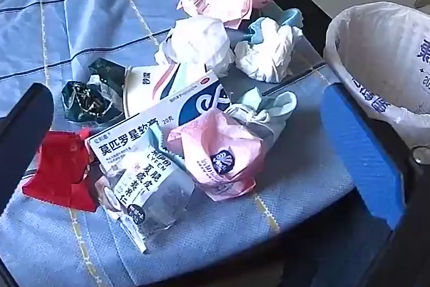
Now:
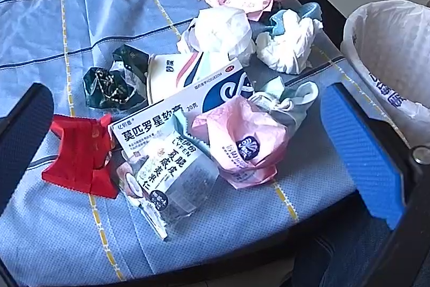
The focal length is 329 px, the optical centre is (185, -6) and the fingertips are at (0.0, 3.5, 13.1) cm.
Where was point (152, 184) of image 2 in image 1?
[129, 198]
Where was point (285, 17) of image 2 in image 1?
[263, 25]
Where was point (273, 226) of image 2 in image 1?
[253, 237]
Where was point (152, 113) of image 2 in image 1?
[128, 127]
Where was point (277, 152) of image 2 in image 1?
[254, 164]
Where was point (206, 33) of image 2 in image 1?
[182, 44]
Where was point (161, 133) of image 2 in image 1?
[137, 147]
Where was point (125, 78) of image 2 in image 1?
[101, 91]
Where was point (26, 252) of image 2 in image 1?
[10, 265]
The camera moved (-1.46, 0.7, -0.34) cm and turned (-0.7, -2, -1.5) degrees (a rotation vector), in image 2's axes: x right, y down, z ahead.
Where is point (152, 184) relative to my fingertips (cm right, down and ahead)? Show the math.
Same point in image 1: (129, 198)
Lens distortion: too large to triangulate
Depth ~ 22.5 cm
Right of the camera ~ -2.6 cm
Down from the camera ~ 14.8 cm
From the fingertips = (right, down, depth) - fingertips = (-2.6, 14.8, 22.5) - (0.0, 3.5, 13.1) = (-2.6, 11.3, 9.4) cm
Between the fingers? no
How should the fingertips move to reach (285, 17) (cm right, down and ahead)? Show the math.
Same point in image 1: (263, 25)
Lens distortion: too large to triangulate
Depth ~ 36.7 cm
Right of the camera ~ 11.5 cm
Down from the camera ~ 2.6 cm
From the fingertips = (right, down, depth) - fingertips = (11.5, 2.6, 36.7) - (0.0, 3.5, 13.1) = (11.5, -0.9, 23.6) cm
Between the fingers? no
